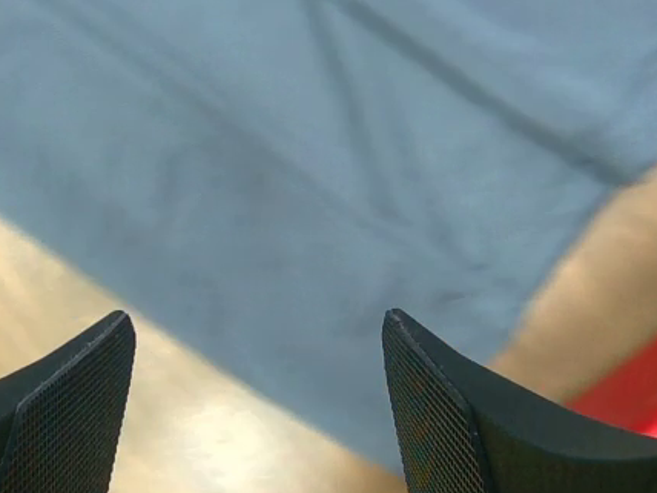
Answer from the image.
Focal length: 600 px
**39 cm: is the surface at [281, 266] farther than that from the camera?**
No.

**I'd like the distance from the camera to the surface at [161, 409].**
I'd estimate 27.0 cm.

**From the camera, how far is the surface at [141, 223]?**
It's about 26.0 cm away.

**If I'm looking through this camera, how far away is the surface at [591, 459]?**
Around 5.8 cm.

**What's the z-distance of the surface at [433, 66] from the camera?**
26.4 cm or so.

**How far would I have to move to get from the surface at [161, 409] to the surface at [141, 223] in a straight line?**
~8.5 cm

